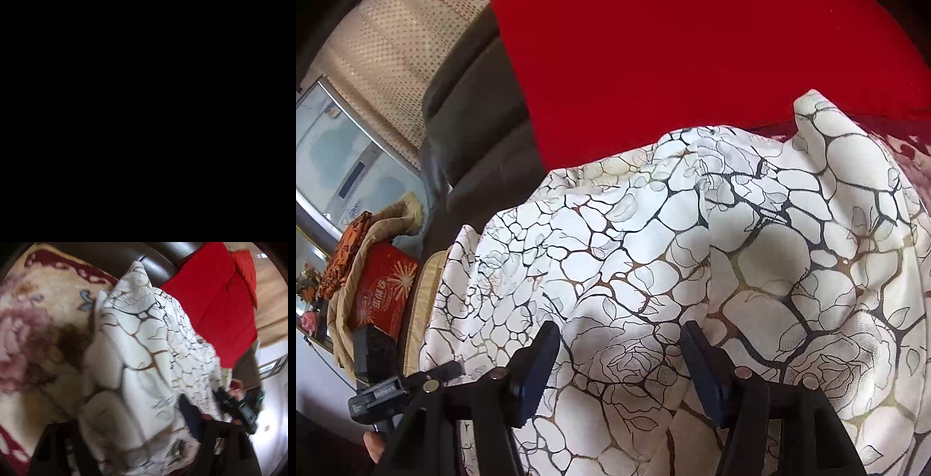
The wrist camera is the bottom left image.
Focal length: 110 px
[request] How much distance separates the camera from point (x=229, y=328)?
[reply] around 50.8 centimeters
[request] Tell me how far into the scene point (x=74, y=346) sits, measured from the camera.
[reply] around 12.8 centimeters
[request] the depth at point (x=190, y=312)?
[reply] around 38.4 centimeters
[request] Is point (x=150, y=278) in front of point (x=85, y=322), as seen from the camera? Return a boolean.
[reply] false
